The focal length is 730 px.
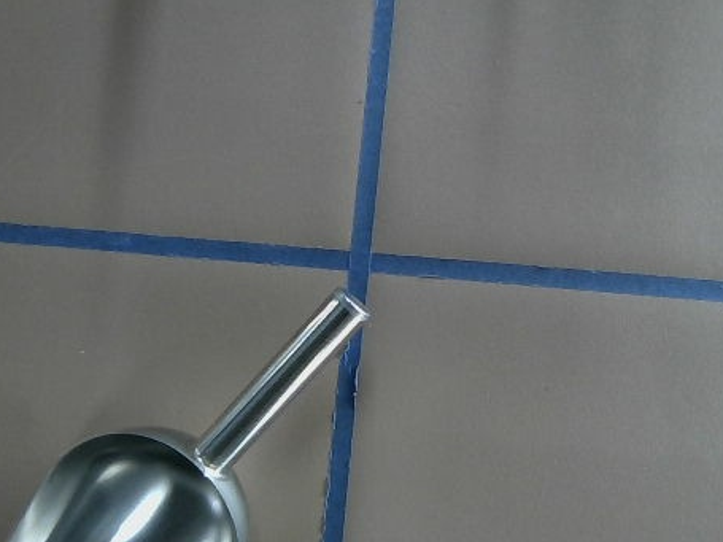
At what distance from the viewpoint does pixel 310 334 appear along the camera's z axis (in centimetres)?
30.7

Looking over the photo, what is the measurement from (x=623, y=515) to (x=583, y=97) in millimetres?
203

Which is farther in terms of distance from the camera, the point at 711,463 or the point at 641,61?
the point at 641,61

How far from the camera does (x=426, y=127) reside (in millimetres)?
367

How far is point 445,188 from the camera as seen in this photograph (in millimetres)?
363

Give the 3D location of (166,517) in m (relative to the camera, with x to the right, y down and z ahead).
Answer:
(-0.086, 0.108, 0.322)

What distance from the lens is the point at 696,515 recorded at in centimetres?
33.7

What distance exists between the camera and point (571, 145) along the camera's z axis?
1.181 feet

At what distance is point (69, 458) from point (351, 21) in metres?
0.248

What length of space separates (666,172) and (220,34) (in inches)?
9.19

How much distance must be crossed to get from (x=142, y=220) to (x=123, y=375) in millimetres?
78

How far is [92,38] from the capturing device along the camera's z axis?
388 millimetres

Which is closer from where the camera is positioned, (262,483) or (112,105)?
(262,483)

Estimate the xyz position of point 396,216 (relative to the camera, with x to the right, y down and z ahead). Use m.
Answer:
(0.017, -0.027, 0.364)

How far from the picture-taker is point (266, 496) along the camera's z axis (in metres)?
0.355

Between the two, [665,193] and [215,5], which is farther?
[215,5]

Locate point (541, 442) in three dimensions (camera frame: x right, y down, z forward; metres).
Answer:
(0.086, 0.082, 0.346)

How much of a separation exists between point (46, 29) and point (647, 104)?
0.307 meters

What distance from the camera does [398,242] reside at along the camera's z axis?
363 mm

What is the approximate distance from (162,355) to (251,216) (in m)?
0.082

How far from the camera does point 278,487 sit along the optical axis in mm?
355
